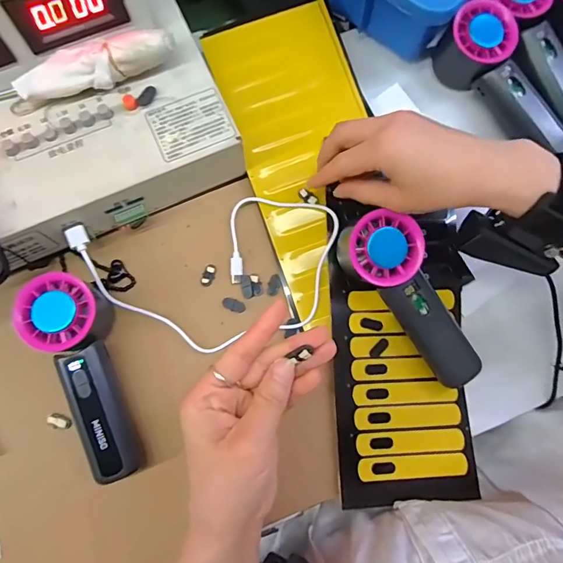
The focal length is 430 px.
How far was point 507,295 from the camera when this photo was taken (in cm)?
36.3

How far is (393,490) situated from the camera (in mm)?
345

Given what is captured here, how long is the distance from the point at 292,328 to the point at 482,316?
166 millimetres

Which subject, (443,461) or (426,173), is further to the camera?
(443,461)

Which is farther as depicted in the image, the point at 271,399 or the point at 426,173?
the point at 426,173

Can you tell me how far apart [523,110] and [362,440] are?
12.58 inches

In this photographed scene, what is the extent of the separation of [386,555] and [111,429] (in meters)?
0.208

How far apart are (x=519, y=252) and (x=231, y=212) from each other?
233 mm

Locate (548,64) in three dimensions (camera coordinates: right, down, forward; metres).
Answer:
(0.240, -0.196, 0.389)

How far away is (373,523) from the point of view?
325 millimetres

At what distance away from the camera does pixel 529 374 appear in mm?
370

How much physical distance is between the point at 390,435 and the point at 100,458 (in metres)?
0.226

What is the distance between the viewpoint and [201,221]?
15.05 inches

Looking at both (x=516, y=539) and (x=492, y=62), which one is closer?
(x=516, y=539)

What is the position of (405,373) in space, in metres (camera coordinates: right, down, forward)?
(0.105, 0.078, 0.365)

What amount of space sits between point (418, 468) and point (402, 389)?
0.063 meters

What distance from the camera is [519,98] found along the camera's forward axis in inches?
15.05

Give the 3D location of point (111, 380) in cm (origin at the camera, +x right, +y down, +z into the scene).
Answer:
(-13.1, 7.6, 33.2)

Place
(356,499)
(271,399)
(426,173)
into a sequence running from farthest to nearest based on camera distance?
1. (356,499)
2. (426,173)
3. (271,399)

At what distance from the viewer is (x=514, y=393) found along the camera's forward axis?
37.8 centimetres

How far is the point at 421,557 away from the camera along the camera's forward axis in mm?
265

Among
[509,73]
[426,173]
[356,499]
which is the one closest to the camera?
[426,173]

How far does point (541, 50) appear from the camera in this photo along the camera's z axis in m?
0.389
